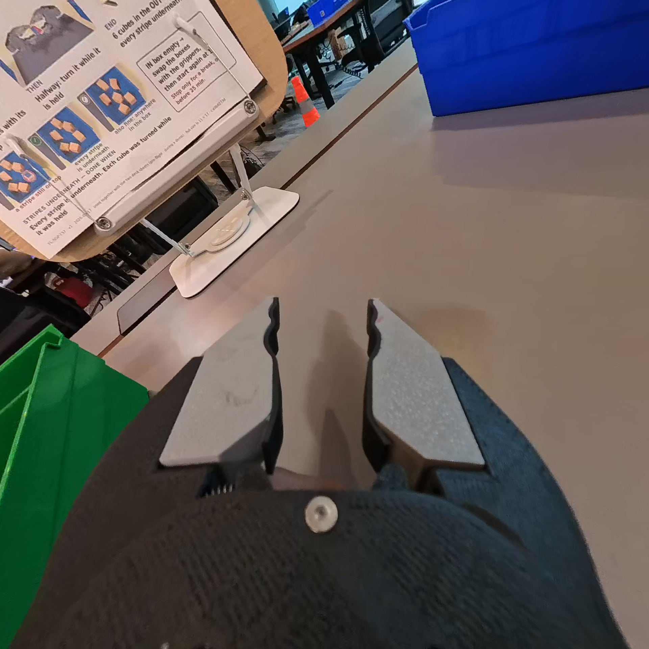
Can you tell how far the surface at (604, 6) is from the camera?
The surface at (604, 6) sits about 20.1 cm away.
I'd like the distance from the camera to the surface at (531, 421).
Approximately 13.3 cm.
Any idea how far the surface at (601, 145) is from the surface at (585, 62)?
About 8.8 cm apart.
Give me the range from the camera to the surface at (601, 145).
20.8 cm, roughly.
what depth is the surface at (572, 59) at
I'd estimate 23.5 cm.
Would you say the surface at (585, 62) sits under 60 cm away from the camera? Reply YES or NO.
YES.
